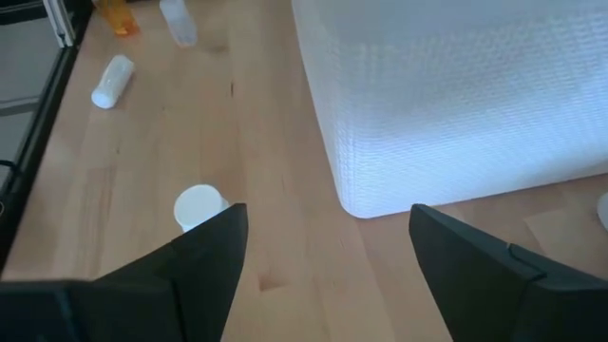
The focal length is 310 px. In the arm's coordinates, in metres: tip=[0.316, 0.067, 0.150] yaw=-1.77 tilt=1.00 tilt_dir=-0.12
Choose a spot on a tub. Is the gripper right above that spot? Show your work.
Tub: at (456, 104)
Where the gripper would land: (342, 317)
Error right in the picture ≈ 0.064 m
Error up in the picture ≈ 0.067 m
Picture right, in the arm's axes = (cos(yaw), sin(yaw)) = (cos(-1.77), sin(-1.77)) = (-0.198, -0.980)
Picture up, in the arm's axes = (-sin(yaw), cos(yaw)) = (0.980, -0.198)
Move = error right × picture right + error up × picture up = 0.064 × (-0.198, -0.980) + 0.067 × (0.980, -0.198) = (0.053, -0.076) m
Target = tip + move = (0.316, 0.067) + (0.053, -0.076) = (0.369, -0.009) m
Distance to move = √(0.053² + (-0.076)²) = 0.093 m
Lined up (within 0.02 m)? 0.093 ≥ 0.02, so no
